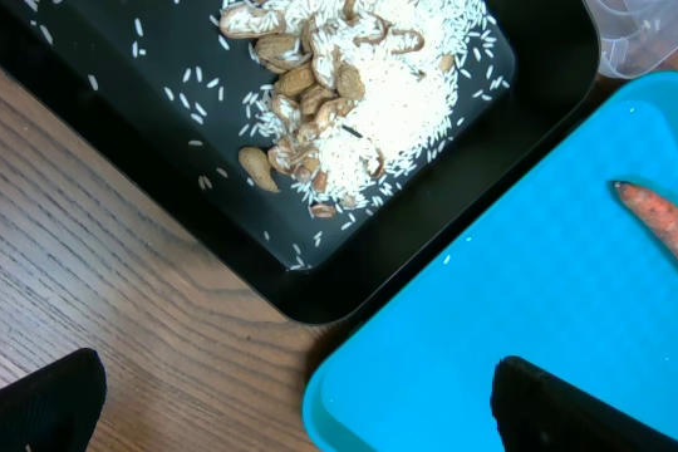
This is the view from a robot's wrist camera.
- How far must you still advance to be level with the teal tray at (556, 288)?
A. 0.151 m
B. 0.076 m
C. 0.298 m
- A
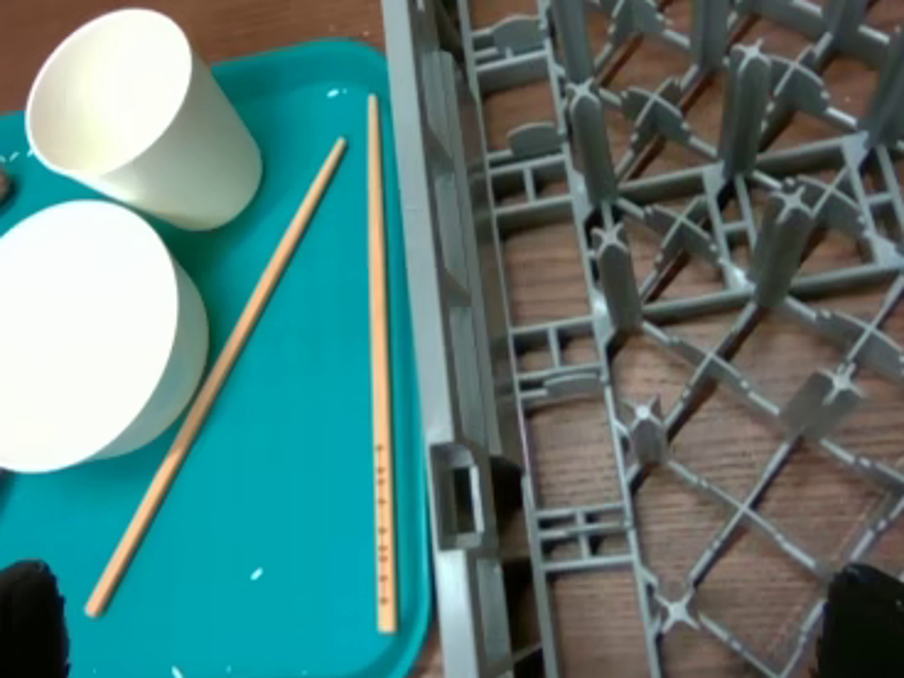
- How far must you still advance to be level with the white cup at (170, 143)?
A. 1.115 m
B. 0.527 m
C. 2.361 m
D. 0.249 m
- D
